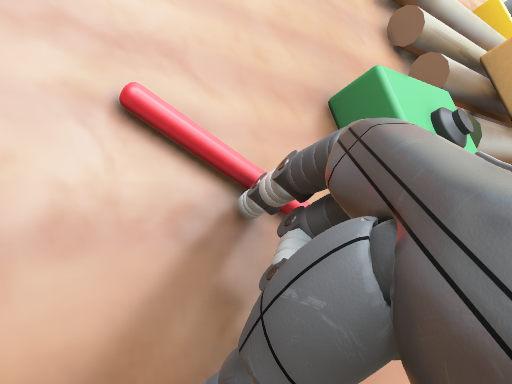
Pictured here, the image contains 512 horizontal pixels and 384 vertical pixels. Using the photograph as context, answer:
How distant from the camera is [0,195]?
0.411 ft

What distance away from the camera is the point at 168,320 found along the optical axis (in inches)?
5.64

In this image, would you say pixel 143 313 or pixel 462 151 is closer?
pixel 462 151

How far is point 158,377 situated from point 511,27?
0.795 metres

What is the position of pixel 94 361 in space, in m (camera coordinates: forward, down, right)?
(0.123, 0.046, -0.044)

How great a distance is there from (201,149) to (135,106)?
0.029 metres

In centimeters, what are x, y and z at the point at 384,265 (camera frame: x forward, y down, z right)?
(7.5, 1.2, 2.1)

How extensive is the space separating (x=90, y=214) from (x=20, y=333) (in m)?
0.040

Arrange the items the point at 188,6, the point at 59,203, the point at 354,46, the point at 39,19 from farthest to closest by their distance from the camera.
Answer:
the point at 354,46
the point at 188,6
the point at 39,19
the point at 59,203

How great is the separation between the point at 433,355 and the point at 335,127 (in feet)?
0.724

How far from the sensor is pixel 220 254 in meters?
0.169

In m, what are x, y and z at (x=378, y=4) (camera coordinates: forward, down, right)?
(0.435, -0.180, 0.117)

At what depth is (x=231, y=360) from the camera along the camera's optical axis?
93mm

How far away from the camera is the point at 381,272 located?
7.5 centimetres

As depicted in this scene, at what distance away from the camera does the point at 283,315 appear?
80mm

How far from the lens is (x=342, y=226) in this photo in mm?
82

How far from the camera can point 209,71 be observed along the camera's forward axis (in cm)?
21.3

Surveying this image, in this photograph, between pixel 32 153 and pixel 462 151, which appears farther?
pixel 32 153

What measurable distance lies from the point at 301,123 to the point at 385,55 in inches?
7.11

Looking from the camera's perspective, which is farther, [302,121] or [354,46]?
[354,46]

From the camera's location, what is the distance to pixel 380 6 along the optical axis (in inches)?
17.18

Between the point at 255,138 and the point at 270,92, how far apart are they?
0.126 ft

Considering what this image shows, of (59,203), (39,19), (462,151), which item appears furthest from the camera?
(39,19)
